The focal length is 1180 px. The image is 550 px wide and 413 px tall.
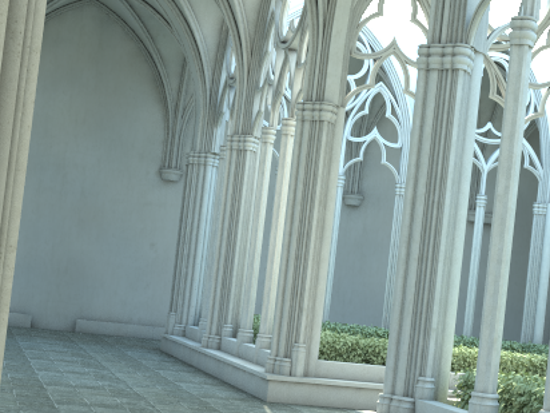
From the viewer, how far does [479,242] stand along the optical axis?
25.9 meters

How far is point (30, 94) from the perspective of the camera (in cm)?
250

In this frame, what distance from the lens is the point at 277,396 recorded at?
15.6m

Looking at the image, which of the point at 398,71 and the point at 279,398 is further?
the point at 398,71

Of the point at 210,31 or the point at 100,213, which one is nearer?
the point at 210,31

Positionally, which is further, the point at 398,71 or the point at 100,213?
the point at 100,213

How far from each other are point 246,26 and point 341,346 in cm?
652

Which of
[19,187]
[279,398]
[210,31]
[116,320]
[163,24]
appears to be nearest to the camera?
[19,187]

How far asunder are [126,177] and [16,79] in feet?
85.4

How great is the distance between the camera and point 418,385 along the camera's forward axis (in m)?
11.3

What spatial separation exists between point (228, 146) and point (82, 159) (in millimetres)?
8259

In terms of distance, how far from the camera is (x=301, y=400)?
15.7 m

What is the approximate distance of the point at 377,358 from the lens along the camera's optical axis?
1692cm

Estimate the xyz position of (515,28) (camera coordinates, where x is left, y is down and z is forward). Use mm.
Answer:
(-2091, -1539, 10222)

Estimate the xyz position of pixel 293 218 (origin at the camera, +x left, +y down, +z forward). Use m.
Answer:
(-0.25, 0.17, 16.14)

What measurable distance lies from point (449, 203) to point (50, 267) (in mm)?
17775

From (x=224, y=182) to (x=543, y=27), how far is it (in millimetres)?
6290

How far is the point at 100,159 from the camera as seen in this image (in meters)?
28.2

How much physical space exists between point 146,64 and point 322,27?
12.9 m

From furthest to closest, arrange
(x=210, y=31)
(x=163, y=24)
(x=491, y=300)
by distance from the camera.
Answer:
(x=163, y=24)
(x=210, y=31)
(x=491, y=300)

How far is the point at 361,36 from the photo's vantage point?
83.4 ft

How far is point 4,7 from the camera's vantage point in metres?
2.42

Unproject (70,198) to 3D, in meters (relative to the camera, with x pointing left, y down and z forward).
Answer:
(4.76, -0.18, 27.96)
